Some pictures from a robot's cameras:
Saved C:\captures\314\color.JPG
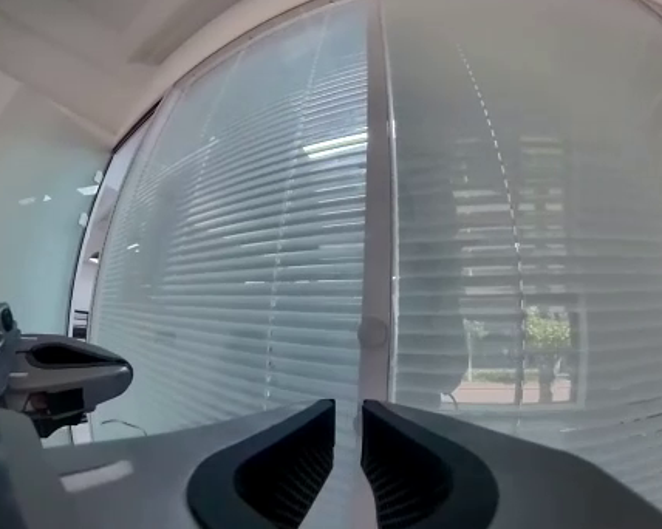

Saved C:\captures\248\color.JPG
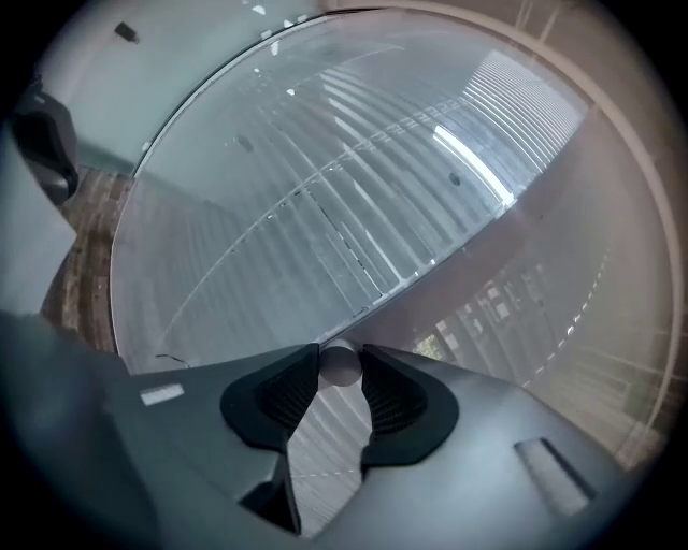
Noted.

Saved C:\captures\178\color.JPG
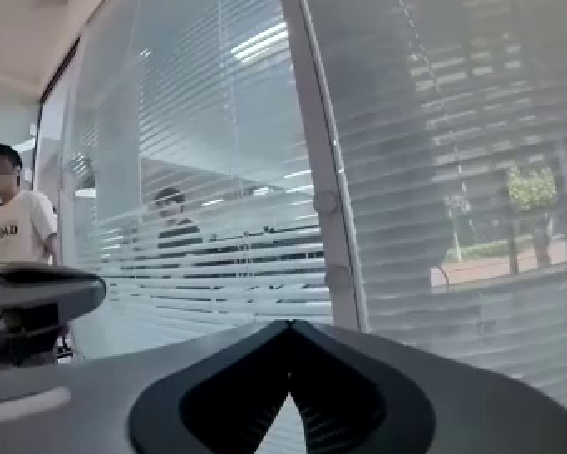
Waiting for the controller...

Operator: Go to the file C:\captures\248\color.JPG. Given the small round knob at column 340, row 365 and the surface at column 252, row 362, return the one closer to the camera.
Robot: The surface at column 252, row 362.
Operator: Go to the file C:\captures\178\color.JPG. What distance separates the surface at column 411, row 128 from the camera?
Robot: Approx. 23.5 cm.
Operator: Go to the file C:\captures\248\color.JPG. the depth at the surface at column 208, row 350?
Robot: Approx. 18.5 cm.
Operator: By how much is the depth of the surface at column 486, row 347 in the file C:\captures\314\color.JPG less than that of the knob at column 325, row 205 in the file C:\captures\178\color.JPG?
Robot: 11.9 cm.
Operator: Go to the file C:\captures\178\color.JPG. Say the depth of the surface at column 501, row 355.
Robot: Approx. 20.0 cm.
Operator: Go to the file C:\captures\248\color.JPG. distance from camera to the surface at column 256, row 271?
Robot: Approx. 17.3 cm.
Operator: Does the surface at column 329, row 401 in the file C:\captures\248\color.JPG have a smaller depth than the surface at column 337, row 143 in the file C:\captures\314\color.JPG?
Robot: Yes.
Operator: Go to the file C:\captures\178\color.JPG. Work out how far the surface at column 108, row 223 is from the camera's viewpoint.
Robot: Approx. 52.4 cm.
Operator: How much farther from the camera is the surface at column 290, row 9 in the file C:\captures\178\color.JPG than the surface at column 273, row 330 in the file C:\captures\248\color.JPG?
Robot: 13.0 cm.
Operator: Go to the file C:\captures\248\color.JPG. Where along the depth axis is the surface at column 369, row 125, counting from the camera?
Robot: Approx. 15.7 cm.
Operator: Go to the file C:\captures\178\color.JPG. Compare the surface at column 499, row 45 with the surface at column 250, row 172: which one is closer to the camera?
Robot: The surface at column 499, row 45.
